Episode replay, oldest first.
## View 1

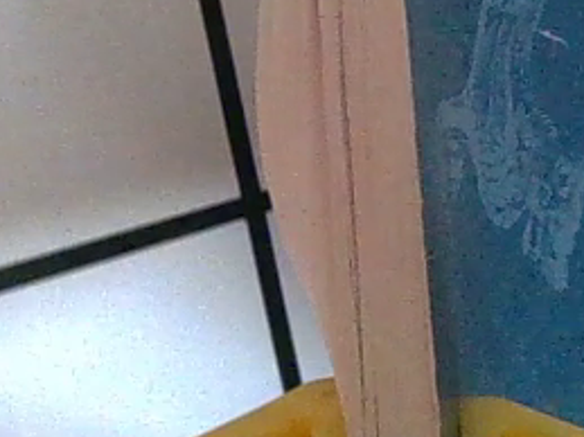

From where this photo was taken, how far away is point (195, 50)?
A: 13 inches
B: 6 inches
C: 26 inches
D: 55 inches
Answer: B
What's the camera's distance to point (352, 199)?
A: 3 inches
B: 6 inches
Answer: A
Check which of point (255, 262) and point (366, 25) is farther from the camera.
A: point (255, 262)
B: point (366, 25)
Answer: A
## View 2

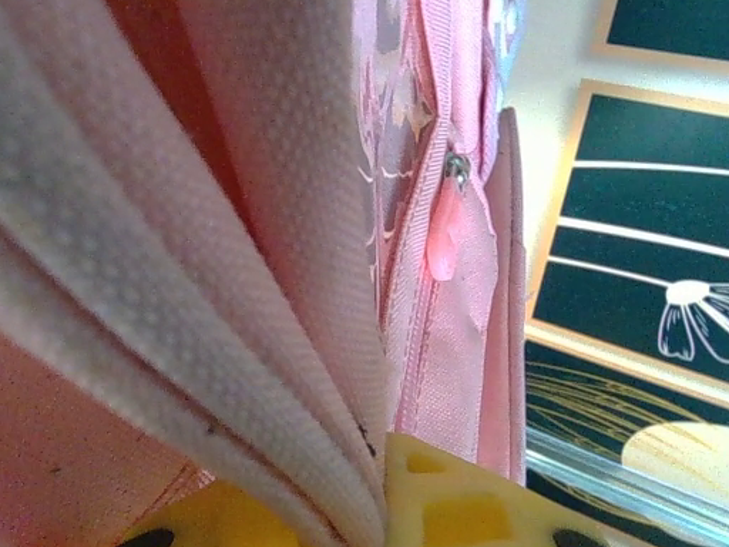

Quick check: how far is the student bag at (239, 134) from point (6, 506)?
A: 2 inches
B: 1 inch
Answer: A
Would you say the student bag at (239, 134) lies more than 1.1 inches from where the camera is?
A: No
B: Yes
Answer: B
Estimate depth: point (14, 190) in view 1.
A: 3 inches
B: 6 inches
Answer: B
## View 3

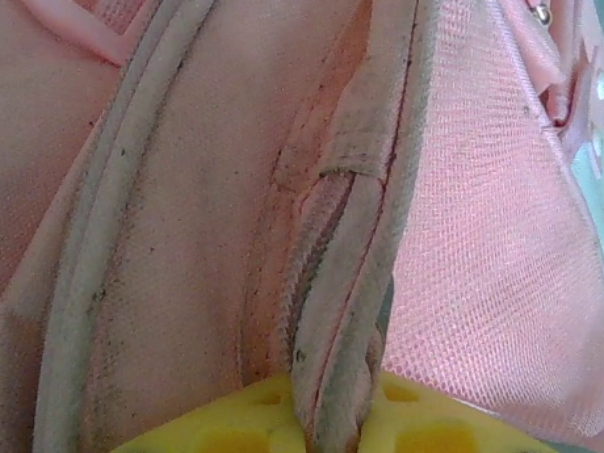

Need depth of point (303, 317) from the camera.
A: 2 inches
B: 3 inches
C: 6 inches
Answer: B
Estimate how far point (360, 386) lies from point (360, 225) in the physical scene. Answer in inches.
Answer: 1 inch
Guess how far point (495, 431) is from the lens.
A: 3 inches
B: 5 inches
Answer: A
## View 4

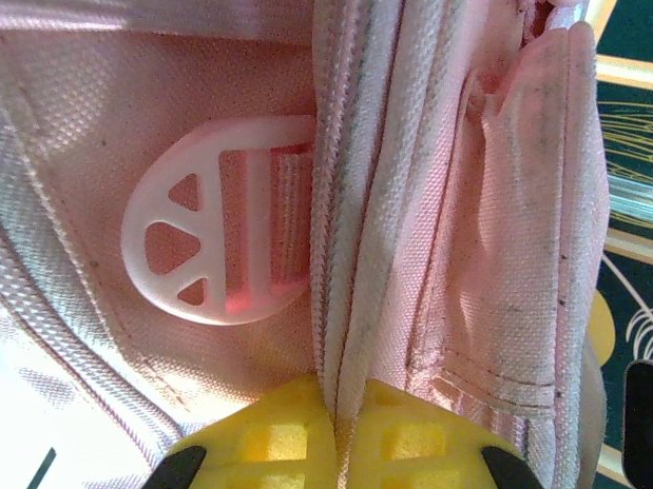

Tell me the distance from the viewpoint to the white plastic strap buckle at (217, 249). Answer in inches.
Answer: 3 inches
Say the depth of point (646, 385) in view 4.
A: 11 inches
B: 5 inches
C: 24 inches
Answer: B
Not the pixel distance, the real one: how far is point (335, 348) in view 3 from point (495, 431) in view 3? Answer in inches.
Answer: 1 inch
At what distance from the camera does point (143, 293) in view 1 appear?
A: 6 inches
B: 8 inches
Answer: A
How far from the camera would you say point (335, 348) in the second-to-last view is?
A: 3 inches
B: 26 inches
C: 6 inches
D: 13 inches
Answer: A
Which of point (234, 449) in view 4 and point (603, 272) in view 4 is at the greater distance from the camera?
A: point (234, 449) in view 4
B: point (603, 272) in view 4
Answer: B
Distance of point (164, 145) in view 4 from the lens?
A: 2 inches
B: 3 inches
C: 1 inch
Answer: B
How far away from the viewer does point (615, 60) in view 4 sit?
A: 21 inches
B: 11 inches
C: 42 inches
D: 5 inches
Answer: A
